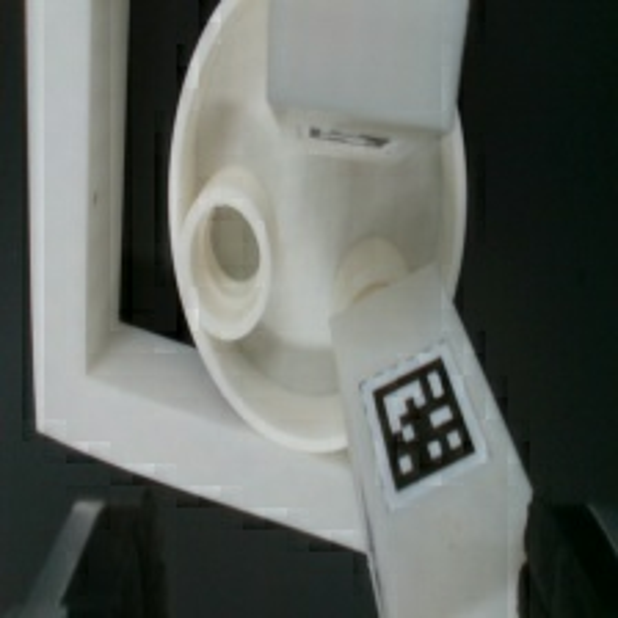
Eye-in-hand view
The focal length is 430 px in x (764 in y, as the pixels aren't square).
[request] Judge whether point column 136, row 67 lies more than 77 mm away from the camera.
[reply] Yes.
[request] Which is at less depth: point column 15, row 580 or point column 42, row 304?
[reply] Point column 42, row 304.
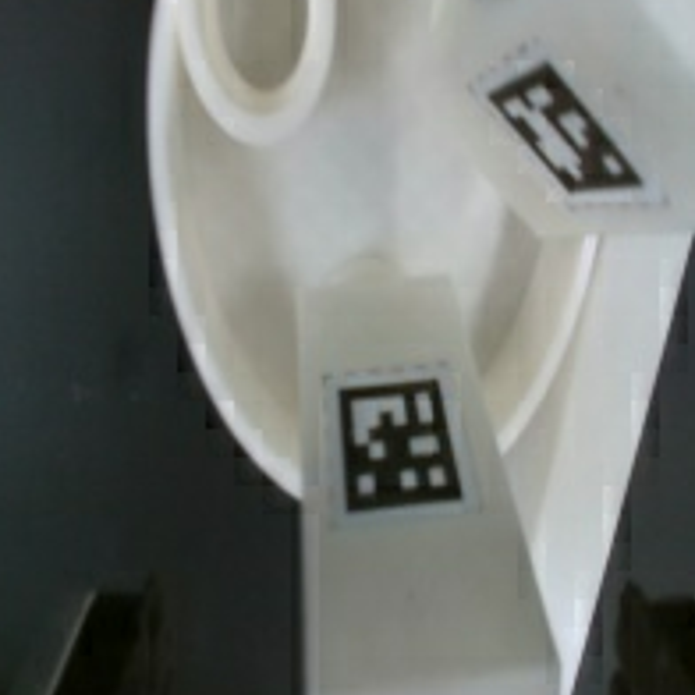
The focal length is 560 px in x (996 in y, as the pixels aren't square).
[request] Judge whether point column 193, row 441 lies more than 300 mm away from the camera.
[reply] No.
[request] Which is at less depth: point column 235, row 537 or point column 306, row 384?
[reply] Point column 306, row 384.
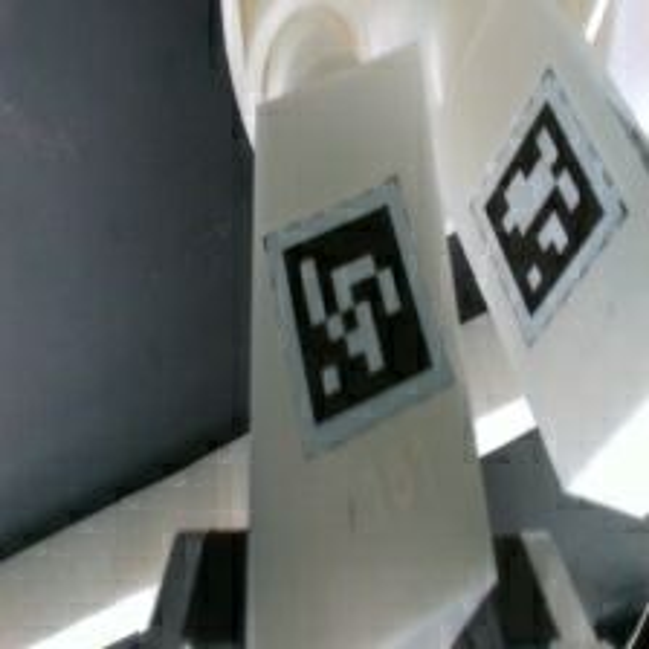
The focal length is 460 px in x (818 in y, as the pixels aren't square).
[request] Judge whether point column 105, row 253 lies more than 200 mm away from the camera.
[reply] No.
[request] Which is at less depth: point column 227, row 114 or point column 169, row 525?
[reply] Point column 227, row 114.
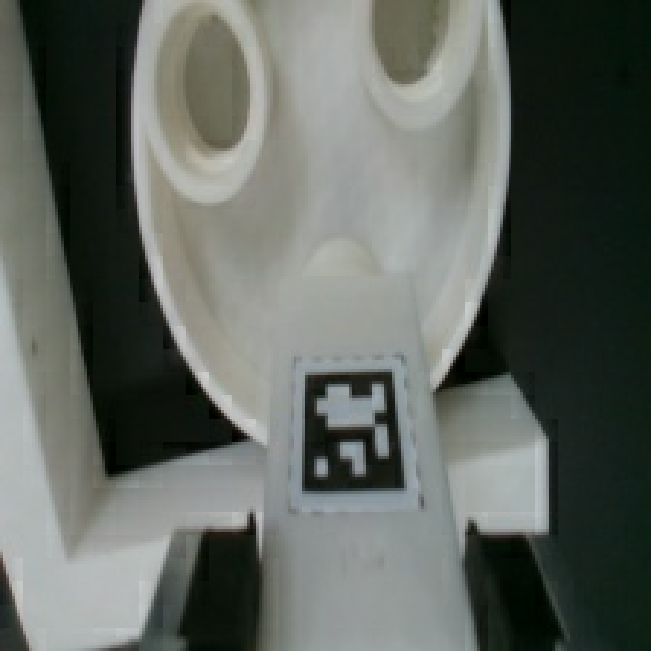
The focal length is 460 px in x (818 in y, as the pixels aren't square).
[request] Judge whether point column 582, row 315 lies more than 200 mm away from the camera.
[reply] No.
